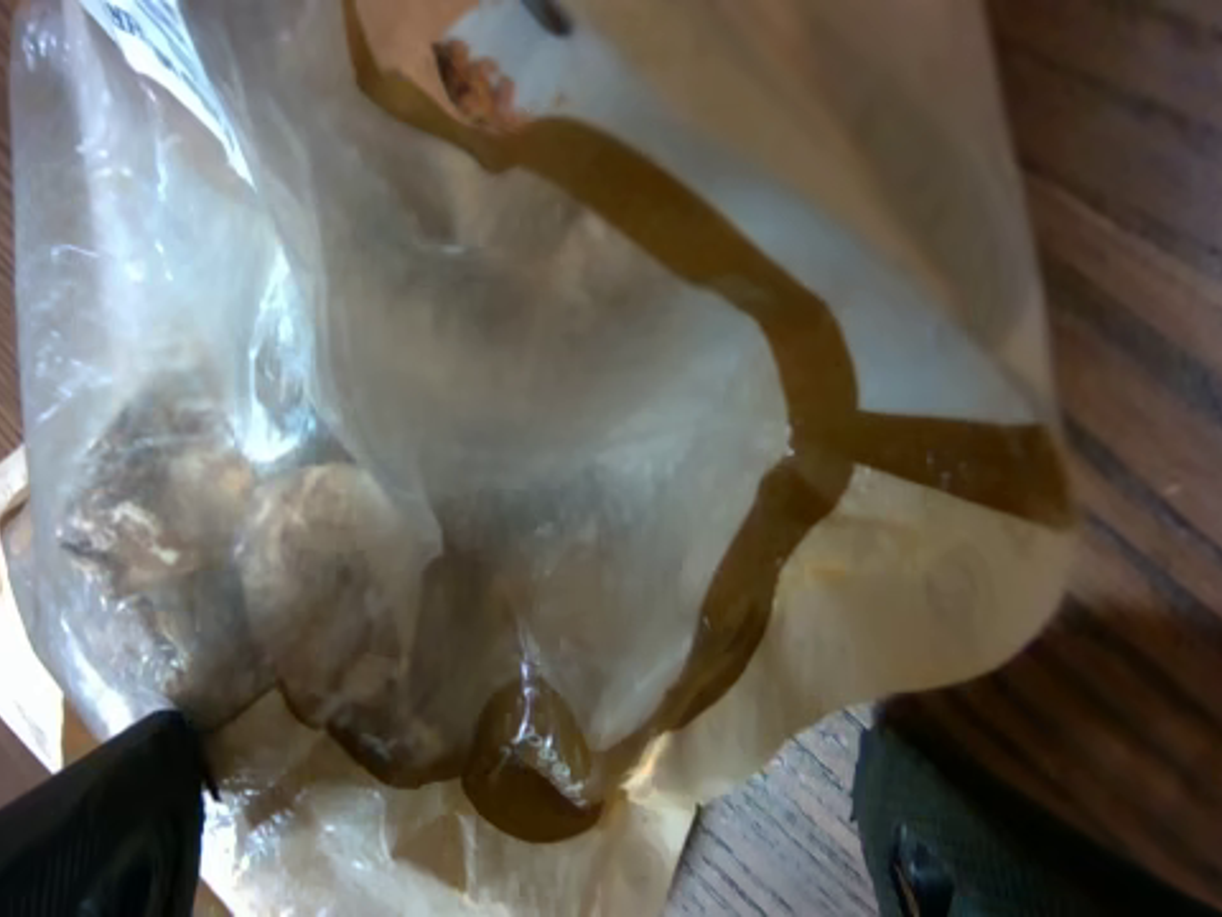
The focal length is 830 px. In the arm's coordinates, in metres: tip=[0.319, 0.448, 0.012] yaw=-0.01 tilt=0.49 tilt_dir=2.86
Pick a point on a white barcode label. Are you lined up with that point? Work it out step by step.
White barcode label: pixel (161, 42)
Where the gripper would land: (551, 758)
Offset right in the image ≈ -0.055 m
Offset up in the image ≈ 0.079 m
Image right, in the arm's axes = (cos(yaw), sin(yaw)) = (cos(-0.01), sin(-0.01)) = (1.000, -0.010)
Image up, in the arm's axes = (-sin(yaw), cos(yaw)) = (0.010, 1.000)
Move = offset right × image right + offset up × image up = -0.055 × (1.000, -0.010) + 0.079 × (0.010, 1.000) = (-0.054, 0.080) m
Goal = tip + move = (0.319, 0.448) + (-0.054, 0.080) = (0.265, 0.528) m
Distance to move = √((-0.054)² + 0.080²) = 0.097 m
Lined up (within 0.02 m)? 0.097 ≥ 0.02, so no
